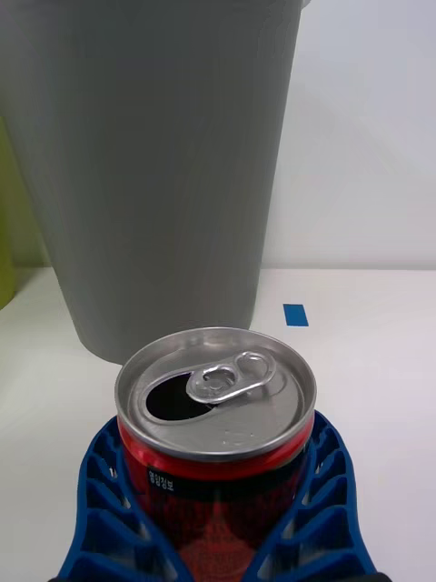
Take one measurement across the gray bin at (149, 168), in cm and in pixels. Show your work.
Real size: about 15.4 cm
Edges: (26, 181), (272, 181)
Size in pixels = 272 - 26 = 246 px
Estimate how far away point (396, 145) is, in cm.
35.8
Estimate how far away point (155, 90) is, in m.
0.164
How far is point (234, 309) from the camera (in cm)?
26.6
